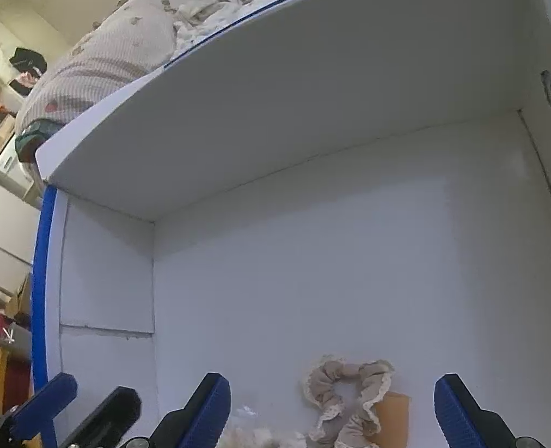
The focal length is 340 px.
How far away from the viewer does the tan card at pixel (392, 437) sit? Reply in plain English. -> About 146 mm.
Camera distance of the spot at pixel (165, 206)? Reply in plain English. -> Maybe 292 mm.
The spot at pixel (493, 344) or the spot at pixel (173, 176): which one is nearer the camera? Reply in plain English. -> The spot at pixel (493, 344) is nearer.
